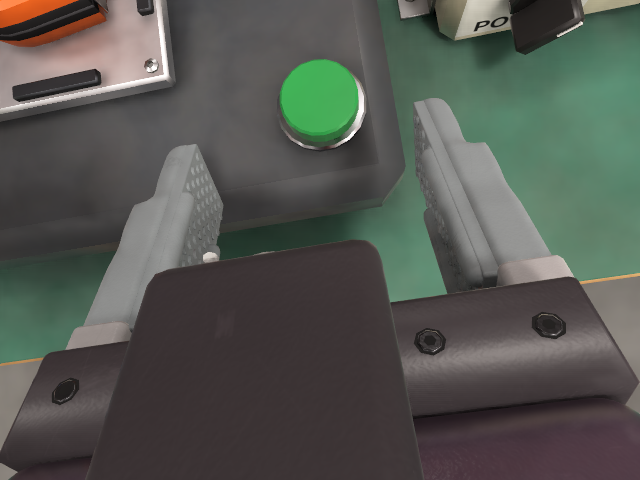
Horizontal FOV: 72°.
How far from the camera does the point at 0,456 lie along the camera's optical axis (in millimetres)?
68

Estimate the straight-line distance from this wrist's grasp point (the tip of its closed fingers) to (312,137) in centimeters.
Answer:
7.2

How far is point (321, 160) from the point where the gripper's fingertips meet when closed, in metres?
0.080

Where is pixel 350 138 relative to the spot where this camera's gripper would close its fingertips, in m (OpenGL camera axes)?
(0.019, 0.024, -0.074)

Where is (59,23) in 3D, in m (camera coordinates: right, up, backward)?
(-0.136, 0.113, -0.231)

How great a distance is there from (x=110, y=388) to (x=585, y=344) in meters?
0.074

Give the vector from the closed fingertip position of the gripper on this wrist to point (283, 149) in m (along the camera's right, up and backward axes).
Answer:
(-0.016, 0.020, -0.082)

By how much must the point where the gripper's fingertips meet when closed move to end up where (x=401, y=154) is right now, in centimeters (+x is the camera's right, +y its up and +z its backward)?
(4.8, 1.8, -8.7)

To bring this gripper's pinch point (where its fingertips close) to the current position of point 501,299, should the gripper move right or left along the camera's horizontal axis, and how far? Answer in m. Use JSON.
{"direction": "right", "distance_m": 0.033}

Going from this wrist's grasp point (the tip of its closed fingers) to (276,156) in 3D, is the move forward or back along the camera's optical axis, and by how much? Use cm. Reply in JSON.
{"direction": "forward", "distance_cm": 8.2}

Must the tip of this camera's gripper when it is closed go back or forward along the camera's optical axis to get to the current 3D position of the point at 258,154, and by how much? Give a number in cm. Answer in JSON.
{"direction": "forward", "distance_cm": 8.3}

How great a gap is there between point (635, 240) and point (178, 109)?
0.280 m

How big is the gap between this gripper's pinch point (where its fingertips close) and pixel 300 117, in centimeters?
7.3

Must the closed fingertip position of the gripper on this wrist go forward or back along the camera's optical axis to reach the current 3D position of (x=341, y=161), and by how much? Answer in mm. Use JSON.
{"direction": "forward", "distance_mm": 77}

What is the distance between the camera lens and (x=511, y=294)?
2.83 inches

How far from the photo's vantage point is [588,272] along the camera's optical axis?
26.9 cm

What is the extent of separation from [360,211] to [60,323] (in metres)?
0.221

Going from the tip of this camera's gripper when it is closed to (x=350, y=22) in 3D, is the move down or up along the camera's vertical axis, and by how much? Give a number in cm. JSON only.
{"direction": "up", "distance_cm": 8.9}

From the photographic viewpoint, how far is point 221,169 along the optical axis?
24.0 centimetres

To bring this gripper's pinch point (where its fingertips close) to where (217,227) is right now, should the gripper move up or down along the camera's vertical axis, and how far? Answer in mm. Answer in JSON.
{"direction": "down", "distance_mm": 25}
